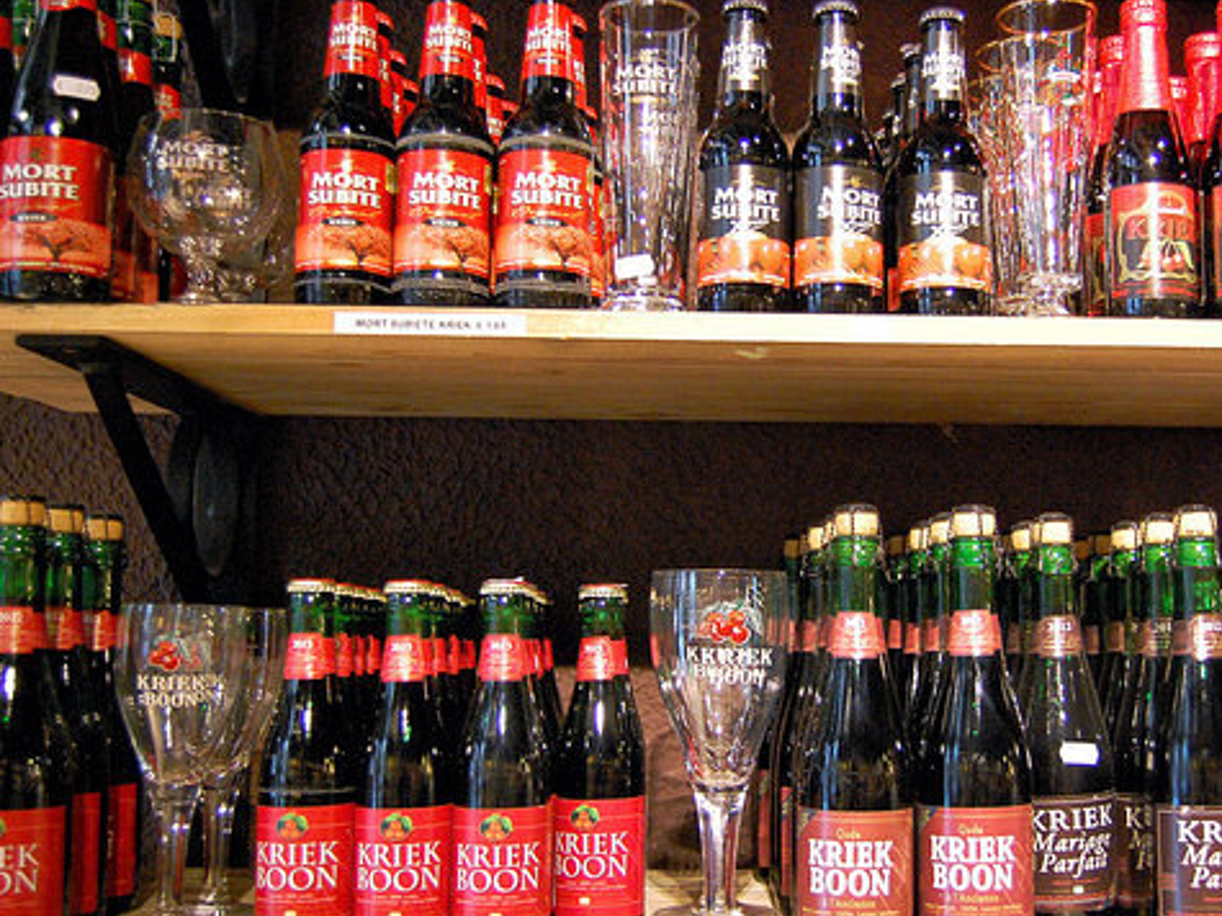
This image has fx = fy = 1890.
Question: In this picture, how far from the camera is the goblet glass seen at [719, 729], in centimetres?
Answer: ~107.3 centimetres.

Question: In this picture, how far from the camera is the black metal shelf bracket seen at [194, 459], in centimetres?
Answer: ~127.7 centimetres.

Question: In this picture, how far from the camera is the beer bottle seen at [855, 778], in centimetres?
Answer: ~108.0 centimetres.

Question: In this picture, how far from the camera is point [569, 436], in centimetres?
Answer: ~137.2 centimetres.

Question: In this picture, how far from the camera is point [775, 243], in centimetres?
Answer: ~113.1 centimetres.

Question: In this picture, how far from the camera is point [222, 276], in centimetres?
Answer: ~114.2 centimetres.

